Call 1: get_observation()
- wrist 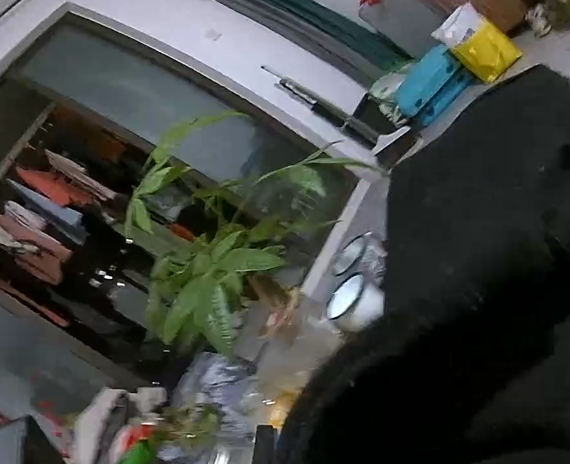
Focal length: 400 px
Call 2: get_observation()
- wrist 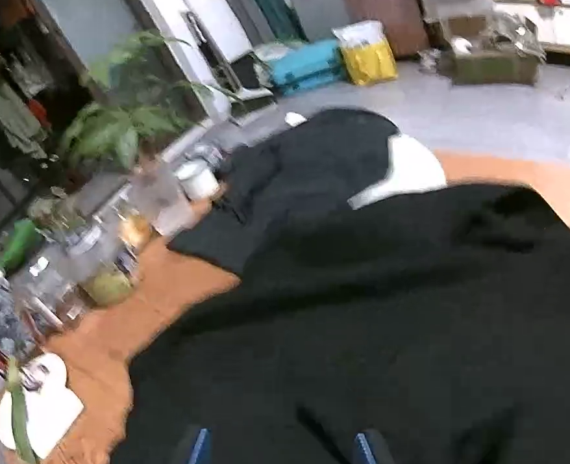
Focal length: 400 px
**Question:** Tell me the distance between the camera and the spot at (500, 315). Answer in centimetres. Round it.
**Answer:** 31 cm or so.

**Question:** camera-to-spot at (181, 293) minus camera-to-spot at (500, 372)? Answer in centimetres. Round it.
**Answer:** The gap is 24 cm.

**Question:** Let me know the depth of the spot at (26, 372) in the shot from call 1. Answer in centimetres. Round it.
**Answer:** That's 172 cm.

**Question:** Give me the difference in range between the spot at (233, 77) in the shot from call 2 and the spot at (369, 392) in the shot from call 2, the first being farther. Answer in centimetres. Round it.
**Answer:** The spot at (233, 77) in the shot from call 2 is 221 cm farther back.

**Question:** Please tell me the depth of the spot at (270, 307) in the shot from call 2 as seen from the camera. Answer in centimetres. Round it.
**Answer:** 40 cm.

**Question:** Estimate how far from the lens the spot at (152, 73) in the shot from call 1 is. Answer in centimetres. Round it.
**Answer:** Around 216 cm.

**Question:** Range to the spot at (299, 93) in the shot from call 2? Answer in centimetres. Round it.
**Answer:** Depth: 247 cm.

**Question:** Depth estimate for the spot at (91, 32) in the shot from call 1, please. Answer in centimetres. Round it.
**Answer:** 210 cm or so.

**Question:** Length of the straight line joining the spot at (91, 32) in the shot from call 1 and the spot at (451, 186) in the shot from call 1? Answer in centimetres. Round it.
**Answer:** Just about 259 cm.

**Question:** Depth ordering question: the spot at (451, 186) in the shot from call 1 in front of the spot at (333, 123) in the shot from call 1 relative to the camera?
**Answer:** yes

